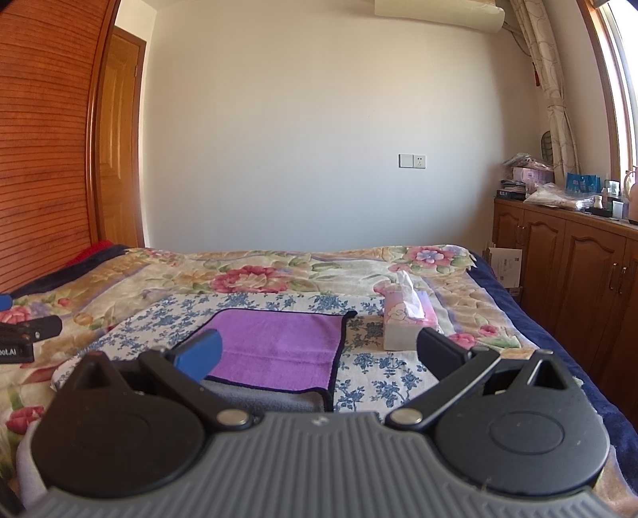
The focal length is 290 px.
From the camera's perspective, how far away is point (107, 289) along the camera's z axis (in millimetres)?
747

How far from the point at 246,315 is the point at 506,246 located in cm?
164.6

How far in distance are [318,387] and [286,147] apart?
1.71m

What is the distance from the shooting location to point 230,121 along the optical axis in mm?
1774

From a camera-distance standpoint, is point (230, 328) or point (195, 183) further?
point (195, 183)

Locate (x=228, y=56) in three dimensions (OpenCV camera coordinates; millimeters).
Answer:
(-652, -1443, 1640)

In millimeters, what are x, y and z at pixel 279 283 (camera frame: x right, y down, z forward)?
(-128, 69, 910)

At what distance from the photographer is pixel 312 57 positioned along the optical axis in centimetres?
161.4

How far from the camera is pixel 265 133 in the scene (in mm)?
1784

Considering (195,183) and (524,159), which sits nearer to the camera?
(524,159)

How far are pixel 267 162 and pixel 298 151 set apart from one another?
212 millimetres

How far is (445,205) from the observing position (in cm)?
179.1

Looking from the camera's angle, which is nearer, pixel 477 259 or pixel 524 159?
pixel 477 259

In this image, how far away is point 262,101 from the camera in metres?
1.72

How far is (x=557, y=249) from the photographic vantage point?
104.8 cm

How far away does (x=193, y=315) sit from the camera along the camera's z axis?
2.075ft

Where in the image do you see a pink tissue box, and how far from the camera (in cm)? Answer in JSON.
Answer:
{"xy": [405, 323], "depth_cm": 47.1}

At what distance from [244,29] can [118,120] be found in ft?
3.62
